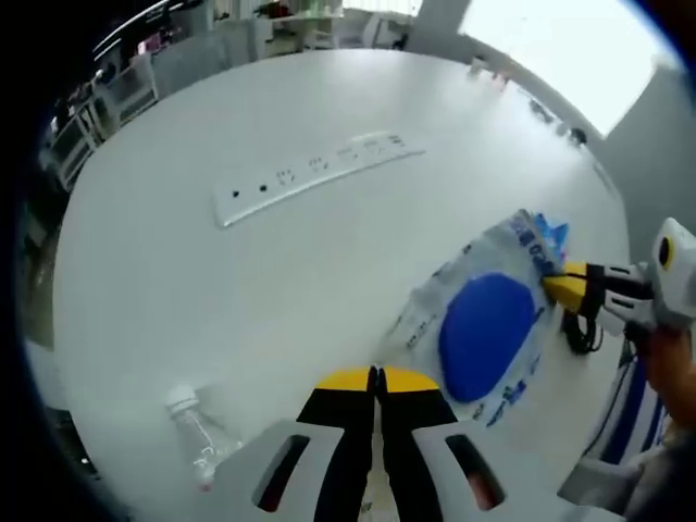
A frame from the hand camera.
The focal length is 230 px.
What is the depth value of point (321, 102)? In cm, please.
Approx. 32.6cm.
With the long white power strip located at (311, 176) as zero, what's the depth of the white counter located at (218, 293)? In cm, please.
Approx. -6.9cm.
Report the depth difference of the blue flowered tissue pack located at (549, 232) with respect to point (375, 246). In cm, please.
Approx. 4.8cm.
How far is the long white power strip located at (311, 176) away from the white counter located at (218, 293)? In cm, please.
Approx. 16.4cm.
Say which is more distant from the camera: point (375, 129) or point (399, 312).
Point (375, 129).
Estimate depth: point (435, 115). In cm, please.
Approx. 37.2cm.
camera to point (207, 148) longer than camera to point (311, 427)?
Yes.
